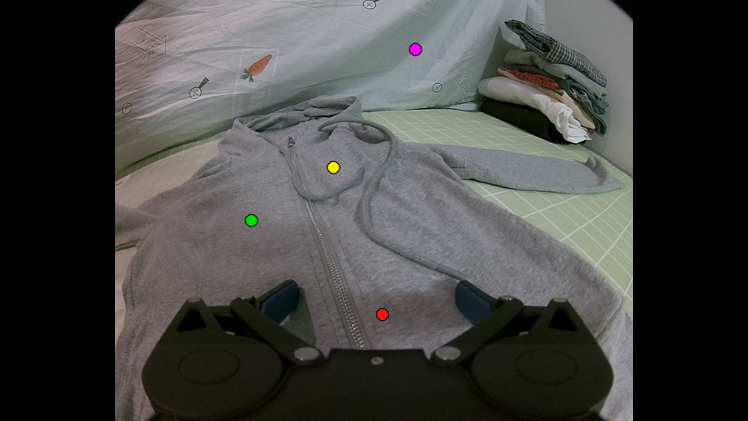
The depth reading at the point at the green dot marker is 189 mm.
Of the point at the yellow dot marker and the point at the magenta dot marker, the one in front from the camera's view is the point at the yellow dot marker.
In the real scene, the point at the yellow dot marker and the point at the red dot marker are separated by 175 mm, point to point.
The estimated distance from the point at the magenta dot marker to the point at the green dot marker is 526 mm.
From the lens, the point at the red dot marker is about 129 mm away.
